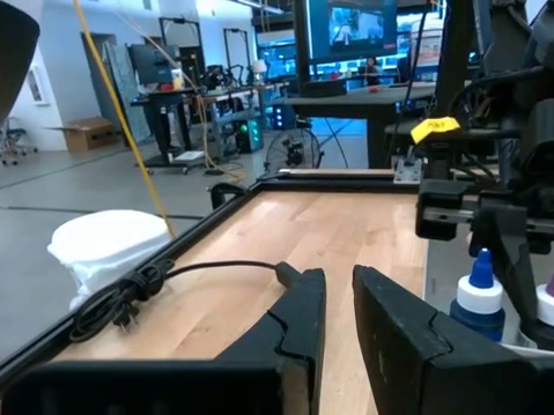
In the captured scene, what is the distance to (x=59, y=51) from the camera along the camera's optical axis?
16.716 ft

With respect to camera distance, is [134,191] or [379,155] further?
[134,191]

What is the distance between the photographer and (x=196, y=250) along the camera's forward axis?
0.573m

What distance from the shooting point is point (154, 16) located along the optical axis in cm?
477.1

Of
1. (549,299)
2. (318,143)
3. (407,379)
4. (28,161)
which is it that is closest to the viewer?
(407,379)

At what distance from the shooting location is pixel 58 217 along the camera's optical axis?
3190 millimetres

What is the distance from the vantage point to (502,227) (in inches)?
9.42

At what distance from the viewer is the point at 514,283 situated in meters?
0.225

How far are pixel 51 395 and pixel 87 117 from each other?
6.203 m

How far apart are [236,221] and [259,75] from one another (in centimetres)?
436.2

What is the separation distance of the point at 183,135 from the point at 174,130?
17.8cm

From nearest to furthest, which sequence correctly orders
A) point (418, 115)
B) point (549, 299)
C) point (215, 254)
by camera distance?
point (549, 299) → point (215, 254) → point (418, 115)

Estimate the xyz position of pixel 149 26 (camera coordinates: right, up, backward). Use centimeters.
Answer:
(-157.9, 226.6, -477.4)

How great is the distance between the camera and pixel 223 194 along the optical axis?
2.558ft

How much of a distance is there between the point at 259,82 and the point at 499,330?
4769 mm

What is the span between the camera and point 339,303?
0.407 m

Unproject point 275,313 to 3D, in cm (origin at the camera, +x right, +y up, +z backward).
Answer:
(0.0, -2.1, -7.5)

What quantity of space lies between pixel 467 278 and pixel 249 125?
4.271 meters

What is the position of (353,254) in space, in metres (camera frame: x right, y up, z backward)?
(0.105, -0.065, -0.509)

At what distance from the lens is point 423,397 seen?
2.35 inches

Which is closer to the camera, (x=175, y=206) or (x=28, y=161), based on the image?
(x=175, y=206)

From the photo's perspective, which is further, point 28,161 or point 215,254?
point 28,161

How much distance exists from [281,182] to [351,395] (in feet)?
1.856
